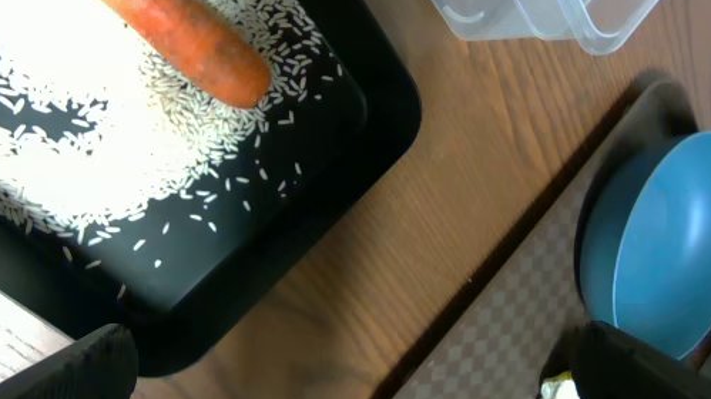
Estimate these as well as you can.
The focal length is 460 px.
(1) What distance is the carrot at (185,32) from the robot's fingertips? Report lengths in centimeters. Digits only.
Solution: 15
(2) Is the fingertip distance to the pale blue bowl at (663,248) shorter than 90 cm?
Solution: Yes
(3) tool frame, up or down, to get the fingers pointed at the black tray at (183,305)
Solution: down
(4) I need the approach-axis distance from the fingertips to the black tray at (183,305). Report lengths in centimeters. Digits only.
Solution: 11
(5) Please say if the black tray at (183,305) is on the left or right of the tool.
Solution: left
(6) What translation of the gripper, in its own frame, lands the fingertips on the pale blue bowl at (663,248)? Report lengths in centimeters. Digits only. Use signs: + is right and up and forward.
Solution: [29, -17, 29]
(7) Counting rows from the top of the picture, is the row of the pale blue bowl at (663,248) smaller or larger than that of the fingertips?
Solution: Smaller
